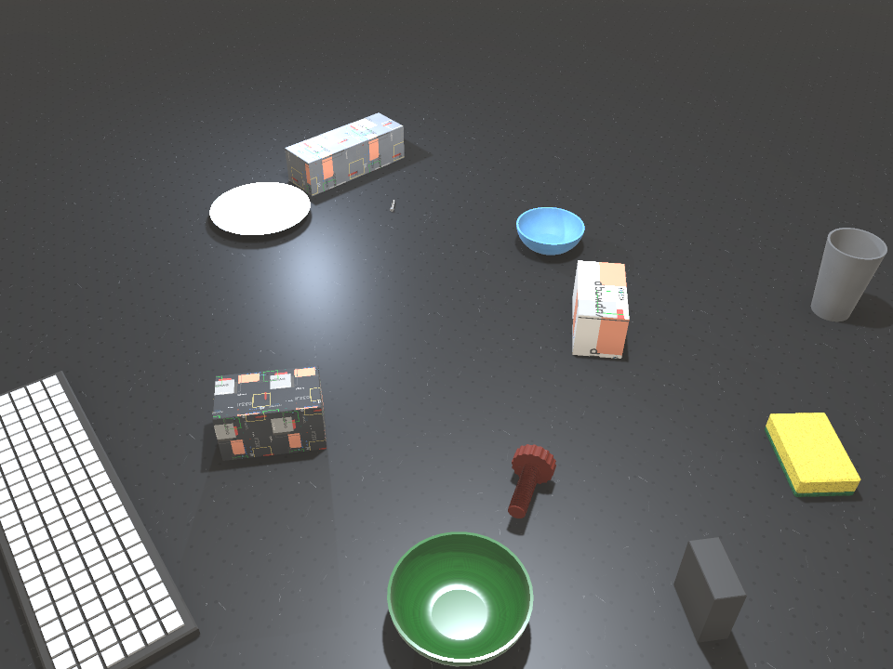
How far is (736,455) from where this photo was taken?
0.962m

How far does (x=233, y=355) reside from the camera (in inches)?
42.72

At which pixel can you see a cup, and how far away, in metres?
(846, 271), 1.089 metres

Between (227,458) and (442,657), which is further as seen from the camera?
(227,458)

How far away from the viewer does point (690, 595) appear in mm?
788

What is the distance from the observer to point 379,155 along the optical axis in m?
1.447

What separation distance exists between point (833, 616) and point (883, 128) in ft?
3.750

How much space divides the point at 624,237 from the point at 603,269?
0.681 feet

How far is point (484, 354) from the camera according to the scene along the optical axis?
109.1 centimetres

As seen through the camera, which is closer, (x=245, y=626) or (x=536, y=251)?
(x=245, y=626)

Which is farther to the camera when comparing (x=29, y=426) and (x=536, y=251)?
(x=536, y=251)

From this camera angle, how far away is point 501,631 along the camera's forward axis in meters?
0.781

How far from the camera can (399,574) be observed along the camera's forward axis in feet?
2.627

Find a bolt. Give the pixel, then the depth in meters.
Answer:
(529, 474), 0.896 meters

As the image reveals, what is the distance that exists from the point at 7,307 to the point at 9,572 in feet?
1.550

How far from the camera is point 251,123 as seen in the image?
1.590 metres

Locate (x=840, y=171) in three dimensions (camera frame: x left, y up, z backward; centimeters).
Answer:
(-70.4, 29.2, -147.0)

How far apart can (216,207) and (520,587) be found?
2.717 ft

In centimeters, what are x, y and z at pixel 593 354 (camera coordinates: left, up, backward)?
(-19.4, -2.6, -108.7)
